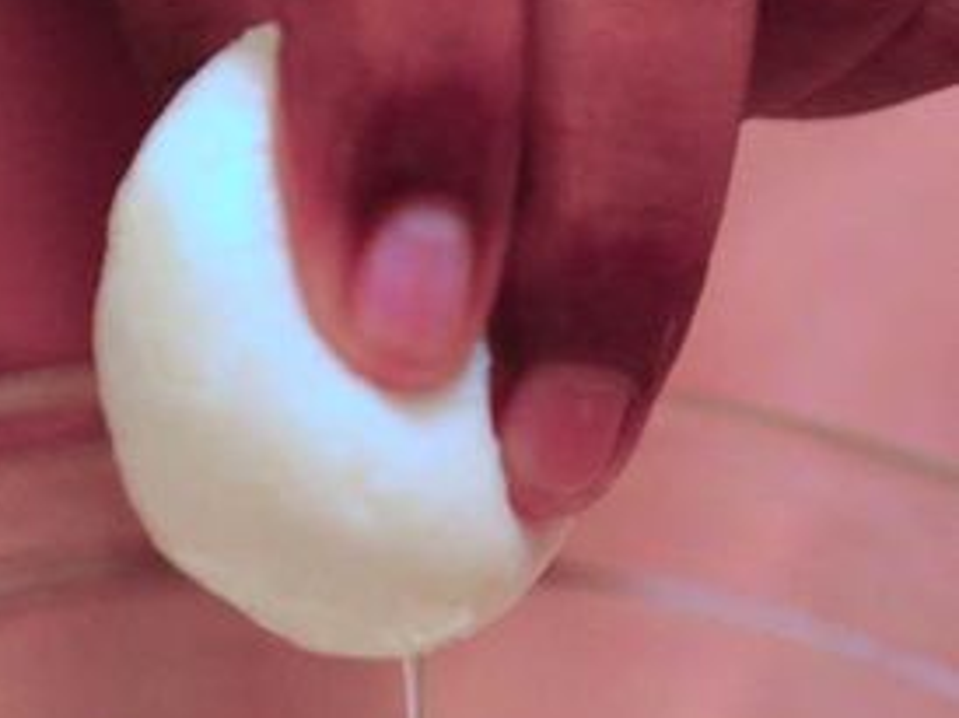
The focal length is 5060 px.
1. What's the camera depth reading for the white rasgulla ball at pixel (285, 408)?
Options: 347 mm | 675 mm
347 mm
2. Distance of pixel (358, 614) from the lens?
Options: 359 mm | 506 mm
359 mm
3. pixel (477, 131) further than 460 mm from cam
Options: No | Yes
No
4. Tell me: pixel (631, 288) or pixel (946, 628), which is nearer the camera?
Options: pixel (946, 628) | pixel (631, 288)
pixel (631, 288)
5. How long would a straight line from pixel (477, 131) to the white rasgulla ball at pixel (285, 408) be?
23 mm
